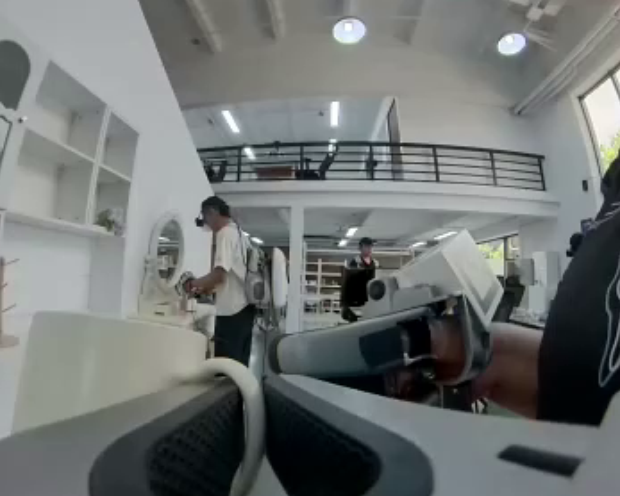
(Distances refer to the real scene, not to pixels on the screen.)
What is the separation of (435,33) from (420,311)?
23.397 ft

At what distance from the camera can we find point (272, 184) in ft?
16.829

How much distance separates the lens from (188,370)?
0.096 meters

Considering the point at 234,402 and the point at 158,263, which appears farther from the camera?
the point at 158,263

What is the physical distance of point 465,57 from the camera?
209.16 inches

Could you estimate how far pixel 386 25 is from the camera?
188.34 inches

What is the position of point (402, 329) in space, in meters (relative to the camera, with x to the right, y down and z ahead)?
(0.059, 0.050, 0.167)

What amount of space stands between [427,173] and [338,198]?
1.928m

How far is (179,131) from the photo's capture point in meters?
2.242

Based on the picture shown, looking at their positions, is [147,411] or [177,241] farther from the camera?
[177,241]

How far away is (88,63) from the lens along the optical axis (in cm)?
102.5

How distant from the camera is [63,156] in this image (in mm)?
830

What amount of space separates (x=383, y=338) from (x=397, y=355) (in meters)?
0.016

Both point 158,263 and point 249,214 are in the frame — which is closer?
point 158,263

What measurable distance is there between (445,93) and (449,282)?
22.903 ft

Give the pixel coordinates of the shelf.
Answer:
[20,204]

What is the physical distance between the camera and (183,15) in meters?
3.800

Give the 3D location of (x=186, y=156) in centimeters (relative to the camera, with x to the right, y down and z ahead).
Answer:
(-119.4, -93.5, 240.3)
